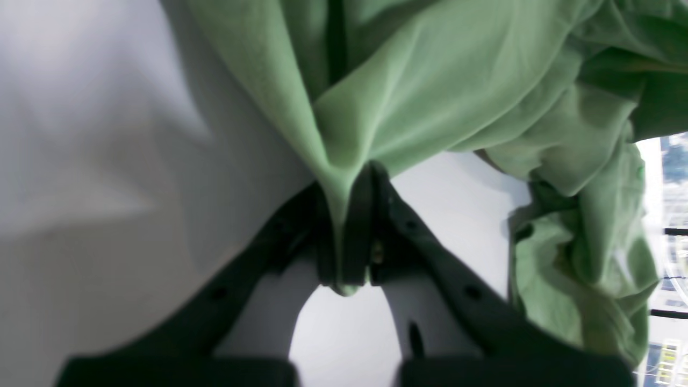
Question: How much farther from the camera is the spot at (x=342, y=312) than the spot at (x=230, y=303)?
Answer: Approximately 3 inches

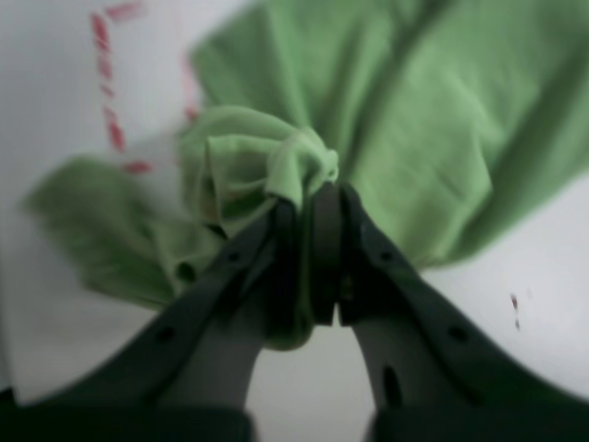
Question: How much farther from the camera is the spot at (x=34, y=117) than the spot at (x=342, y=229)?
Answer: Approximately 9 inches

